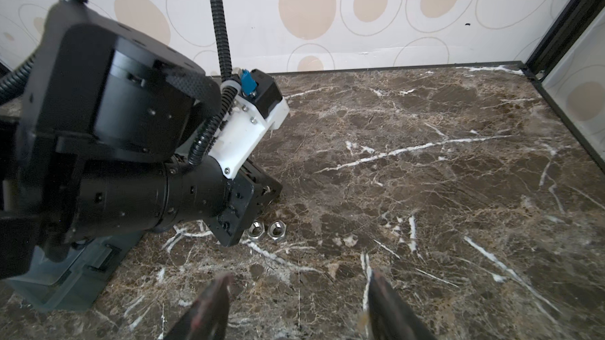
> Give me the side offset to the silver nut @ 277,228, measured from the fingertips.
Looks like 27 mm left.
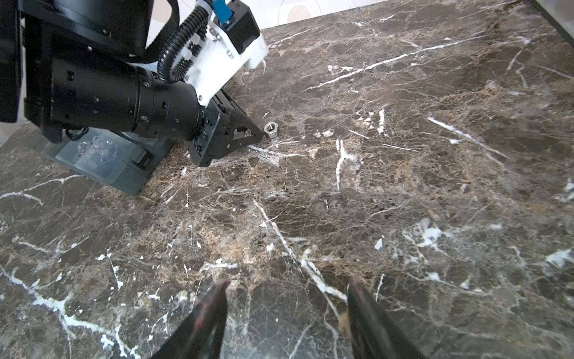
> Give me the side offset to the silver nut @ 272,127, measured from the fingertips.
Looks like 24 mm left.
